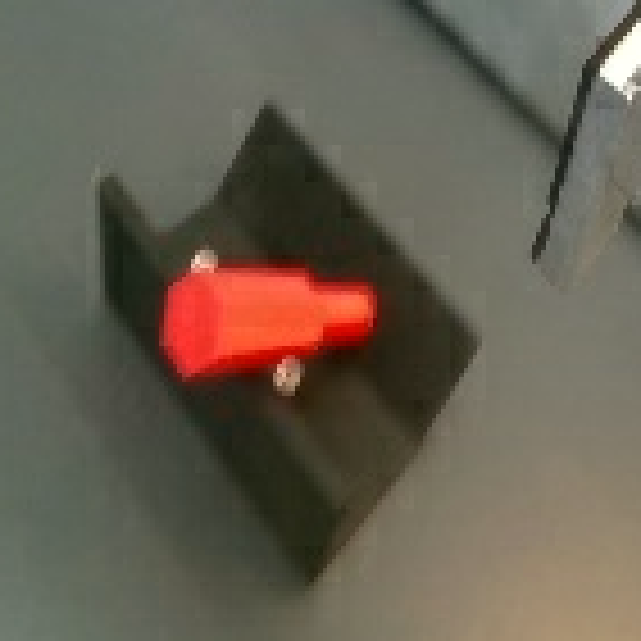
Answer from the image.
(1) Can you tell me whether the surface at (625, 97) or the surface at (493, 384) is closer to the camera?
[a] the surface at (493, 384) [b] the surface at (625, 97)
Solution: b
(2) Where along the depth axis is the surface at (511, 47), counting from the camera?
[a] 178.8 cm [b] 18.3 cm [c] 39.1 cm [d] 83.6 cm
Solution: c
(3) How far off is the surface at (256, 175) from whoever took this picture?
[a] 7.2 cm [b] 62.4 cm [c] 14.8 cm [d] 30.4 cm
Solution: d
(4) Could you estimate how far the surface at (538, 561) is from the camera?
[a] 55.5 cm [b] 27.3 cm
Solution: b
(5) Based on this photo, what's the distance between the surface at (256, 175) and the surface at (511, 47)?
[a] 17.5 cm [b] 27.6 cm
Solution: a
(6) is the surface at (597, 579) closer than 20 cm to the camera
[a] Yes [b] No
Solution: b
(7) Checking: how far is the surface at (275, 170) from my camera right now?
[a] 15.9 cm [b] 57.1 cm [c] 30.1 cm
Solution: c
